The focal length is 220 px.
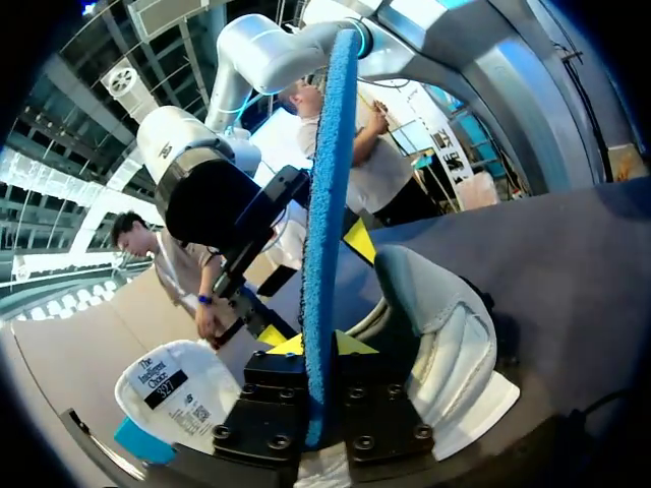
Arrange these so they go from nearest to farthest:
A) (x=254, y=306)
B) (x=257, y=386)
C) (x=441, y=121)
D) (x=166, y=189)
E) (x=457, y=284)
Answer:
(x=257, y=386) < (x=457, y=284) < (x=166, y=189) < (x=254, y=306) < (x=441, y=121)

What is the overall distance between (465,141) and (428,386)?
7.235 feet

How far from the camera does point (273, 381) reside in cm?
6.4

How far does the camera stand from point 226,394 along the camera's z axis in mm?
109

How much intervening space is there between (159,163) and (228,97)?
1.066ft

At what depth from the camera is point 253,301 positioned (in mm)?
171

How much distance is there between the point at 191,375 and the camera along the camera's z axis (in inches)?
4.04

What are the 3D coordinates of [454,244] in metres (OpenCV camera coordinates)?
(0.181, -0.006, 0.260)

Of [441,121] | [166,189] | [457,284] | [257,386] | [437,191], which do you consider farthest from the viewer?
[437,191]

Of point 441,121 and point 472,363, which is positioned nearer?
point 472,363

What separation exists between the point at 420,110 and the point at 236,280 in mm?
1793

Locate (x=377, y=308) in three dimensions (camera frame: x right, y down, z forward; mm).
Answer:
(32, 35, 120)

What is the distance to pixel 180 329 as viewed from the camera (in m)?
1.985

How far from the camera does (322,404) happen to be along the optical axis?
0.201 feet

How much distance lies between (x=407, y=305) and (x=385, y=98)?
2.712m

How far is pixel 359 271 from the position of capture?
0.449m

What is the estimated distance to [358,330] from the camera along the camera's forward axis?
0.124 meters

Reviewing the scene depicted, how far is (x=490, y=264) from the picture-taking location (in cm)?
17.8

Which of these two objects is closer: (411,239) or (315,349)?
(315,349)

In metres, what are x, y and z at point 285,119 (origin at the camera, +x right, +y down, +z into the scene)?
(-0.346, -1.157, 1.655)

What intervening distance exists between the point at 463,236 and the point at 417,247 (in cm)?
9.2

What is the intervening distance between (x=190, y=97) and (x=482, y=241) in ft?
19.002

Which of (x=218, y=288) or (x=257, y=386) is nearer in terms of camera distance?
(x=257, y=386)
